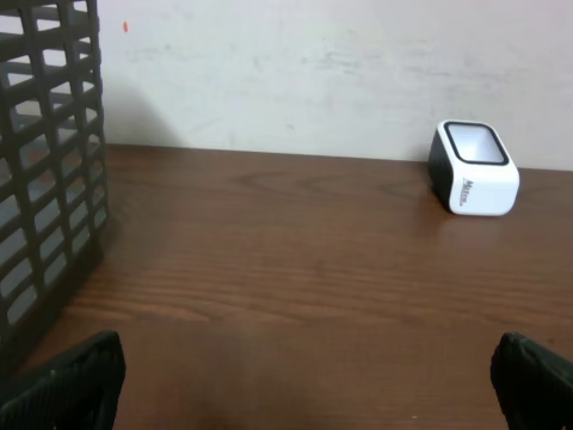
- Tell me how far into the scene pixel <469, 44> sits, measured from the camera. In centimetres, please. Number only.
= 52
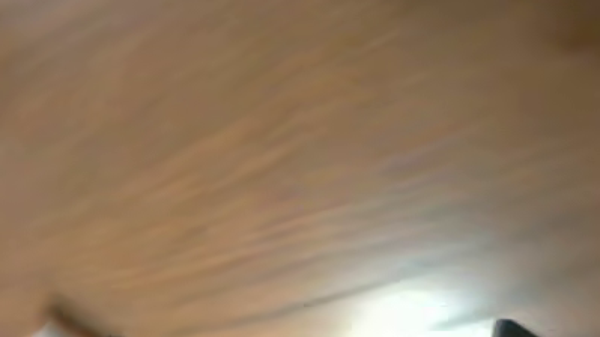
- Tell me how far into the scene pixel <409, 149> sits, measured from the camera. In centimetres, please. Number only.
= 18
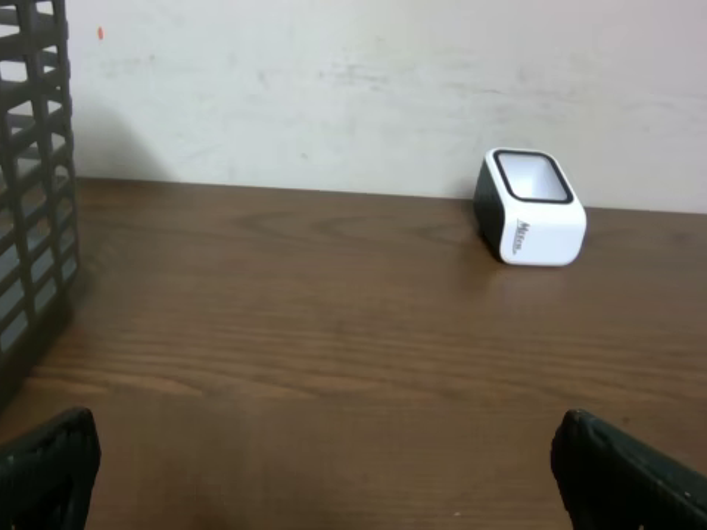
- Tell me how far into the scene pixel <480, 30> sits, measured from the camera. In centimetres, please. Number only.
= 52
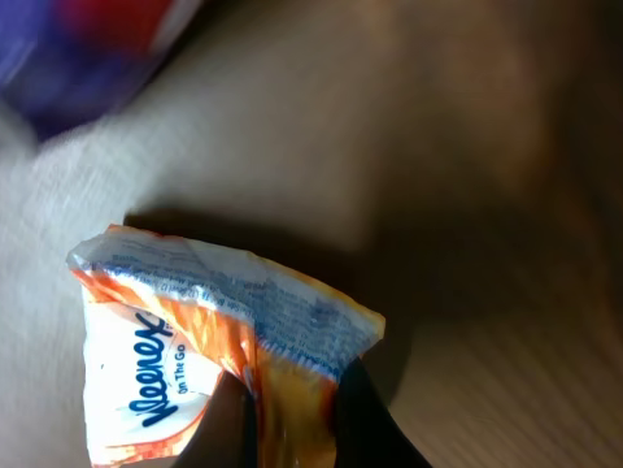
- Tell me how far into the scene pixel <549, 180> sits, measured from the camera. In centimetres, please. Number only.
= 10
